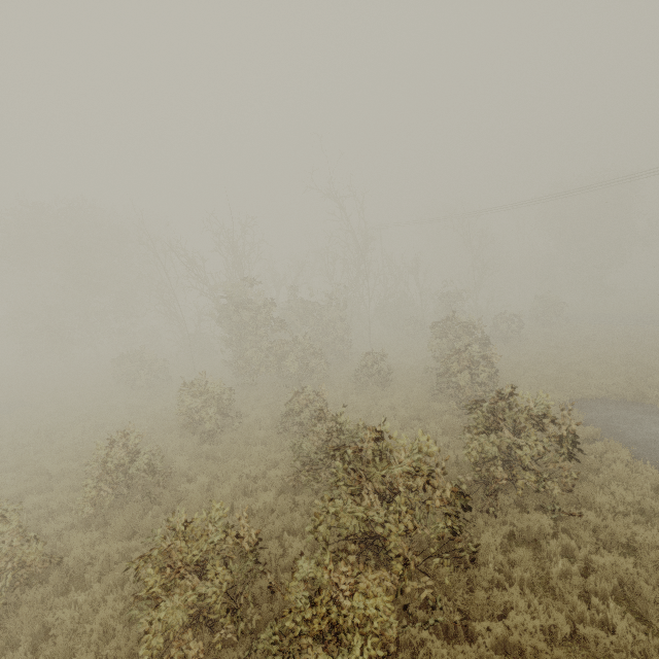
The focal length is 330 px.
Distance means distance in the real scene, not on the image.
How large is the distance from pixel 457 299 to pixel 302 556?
25433mm

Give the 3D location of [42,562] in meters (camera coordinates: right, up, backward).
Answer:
(-6.03, -4.90, -6.93)

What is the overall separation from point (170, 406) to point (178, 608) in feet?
45.9

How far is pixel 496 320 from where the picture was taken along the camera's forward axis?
2486 centimetres

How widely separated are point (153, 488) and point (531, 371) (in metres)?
17.3

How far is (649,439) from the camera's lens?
10898mm

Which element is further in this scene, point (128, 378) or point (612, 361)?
point (128, 378)

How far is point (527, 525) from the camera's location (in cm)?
720

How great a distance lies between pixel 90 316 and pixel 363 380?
83.8 ft

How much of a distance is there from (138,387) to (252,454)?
1331cm

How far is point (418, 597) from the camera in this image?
4.78 metres

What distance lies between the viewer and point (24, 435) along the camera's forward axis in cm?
1443

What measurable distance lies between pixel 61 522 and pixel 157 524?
275cm

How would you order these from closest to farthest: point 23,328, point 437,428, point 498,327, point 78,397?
point 437,428 → point 78,397 → point 498,327 → point 23,328

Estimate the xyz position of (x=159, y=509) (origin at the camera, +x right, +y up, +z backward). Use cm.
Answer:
(-465, -491, -900)

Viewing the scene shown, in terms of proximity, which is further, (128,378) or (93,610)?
(128,378)

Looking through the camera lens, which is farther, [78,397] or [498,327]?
[498,327]

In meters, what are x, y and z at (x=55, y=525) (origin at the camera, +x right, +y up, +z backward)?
(-6.96, -4.97, -8.35)

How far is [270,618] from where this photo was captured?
5762 millimetres

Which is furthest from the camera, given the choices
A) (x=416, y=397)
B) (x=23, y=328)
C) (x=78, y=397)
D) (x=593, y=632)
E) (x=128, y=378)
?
(x=23, y=328)

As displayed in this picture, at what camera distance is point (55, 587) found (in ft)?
22.1

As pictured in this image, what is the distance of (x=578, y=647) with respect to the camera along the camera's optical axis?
5.06m
